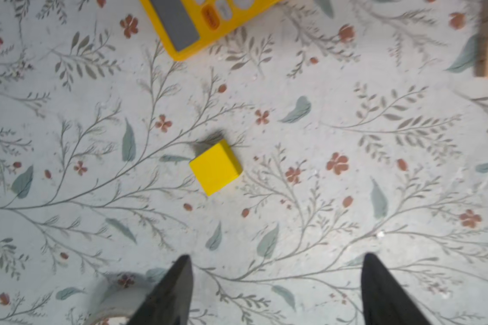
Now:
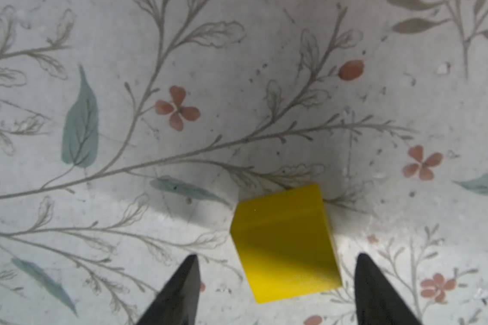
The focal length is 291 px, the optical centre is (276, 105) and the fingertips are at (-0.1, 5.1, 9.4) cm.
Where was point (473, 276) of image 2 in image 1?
[306, 164]
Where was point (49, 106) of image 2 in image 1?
[115, 138]
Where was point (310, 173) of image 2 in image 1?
[220, 135]
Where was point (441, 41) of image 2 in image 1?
[249, 68]
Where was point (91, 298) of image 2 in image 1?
[142, 231]
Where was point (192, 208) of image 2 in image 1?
[177, 166]
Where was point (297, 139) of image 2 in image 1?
[211, 121]
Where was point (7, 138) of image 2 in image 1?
[100, 157]
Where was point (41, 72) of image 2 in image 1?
[111, 124]
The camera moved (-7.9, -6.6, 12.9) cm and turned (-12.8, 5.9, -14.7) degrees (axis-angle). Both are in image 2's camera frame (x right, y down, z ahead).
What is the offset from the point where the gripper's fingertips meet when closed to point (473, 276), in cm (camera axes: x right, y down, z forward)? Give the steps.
Same point in image 1: (306, 164)
Lens distortion: small
With the camera's turn undone = (306, 164) rotated by (12.8, -5.9, 14.7) degrees = (268, 100)
Parallax in x = 268 - 473 = -205 px
Pixels from centre = 268 - 276 = -8 px
Depth = (focal length * move right - pixels from centre * move ahead) / parallax = (291 * (-7.9) - (-8) * 12.9) / (-205) = (-2298.9 - (-103.2)) / (-205) = -2195.7 / (-205) = 10.7 cm
Right of the camera ≈ 7.3 cm
Down from the camera ≈ 5.9 cm
Offset = (right, down, depth) - fingertips = (7.3, 5.9, 10.7) - (-0.1, 5.1, 9.4) = (7.4, 0.8, 1.3) cm
Between the fingers? no
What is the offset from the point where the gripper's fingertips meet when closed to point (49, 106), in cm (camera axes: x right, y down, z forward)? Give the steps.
Same point in image 1: (115, 138)
Lens distortion: small
With the camera's turn undone = (115, 138) rotated by (12.8, -5.9, 14.7) degrees = (76, 24)
Parallax in y = 24 - 106 = -82 px
Pixels from centre = 24 - 105 = -81 px
Depth = (focal length * move down - pixels from centre * move ahead) / parallax = (291 * (-6.6) - (-81) * 12.9) / (-82) = (-1920.6 - (-1044.9)) / (-82) = -875.7 / (-82) = 10.7 cm
Right of the camera = (x - centre x) * depth / focal length = (49 - 276) * 10.7 / 291 = -8.3 cm
Down from the camera = (y - centre y) * depth / focal length = (106 - 105) * 10.7 / 291 = 0.0 cm
Offset = (right, down, depth) - fingertips = (-8.3, 0.0, 10.7) - (-0.1, 5.1, 9.4) = (-8.2, -5.1, 1.3) cm
Between the fingers? no
